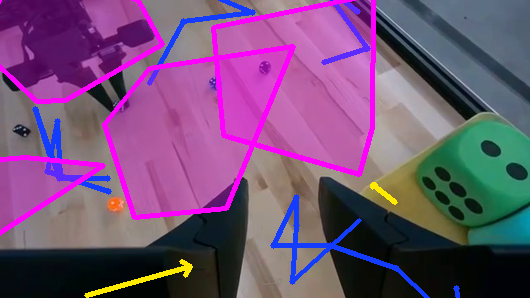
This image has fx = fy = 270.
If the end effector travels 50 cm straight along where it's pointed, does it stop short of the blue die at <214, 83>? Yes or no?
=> No.
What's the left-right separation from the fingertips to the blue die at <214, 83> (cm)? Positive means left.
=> 8.3
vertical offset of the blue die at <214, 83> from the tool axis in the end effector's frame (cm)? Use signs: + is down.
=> -0.5
